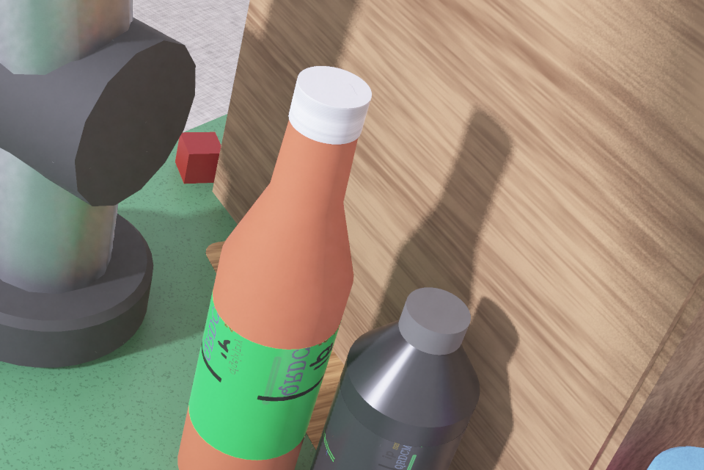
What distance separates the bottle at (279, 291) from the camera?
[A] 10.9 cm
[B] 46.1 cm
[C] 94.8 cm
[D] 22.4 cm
[B] 46.1 cm
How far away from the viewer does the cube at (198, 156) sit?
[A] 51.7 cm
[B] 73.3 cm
[B] 73.3 cm
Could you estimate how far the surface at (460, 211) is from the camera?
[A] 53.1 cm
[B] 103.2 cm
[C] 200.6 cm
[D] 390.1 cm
[A] 53.1 cm
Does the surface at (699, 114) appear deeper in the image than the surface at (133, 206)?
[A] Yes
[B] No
[B] No
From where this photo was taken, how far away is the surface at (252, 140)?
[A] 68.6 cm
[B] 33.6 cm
[A] 68.6 cm
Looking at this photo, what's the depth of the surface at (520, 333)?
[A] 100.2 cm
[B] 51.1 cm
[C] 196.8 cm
[B] 51.1 cm
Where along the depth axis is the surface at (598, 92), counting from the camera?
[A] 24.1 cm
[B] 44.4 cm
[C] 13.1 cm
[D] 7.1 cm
[B] 44.4 cm
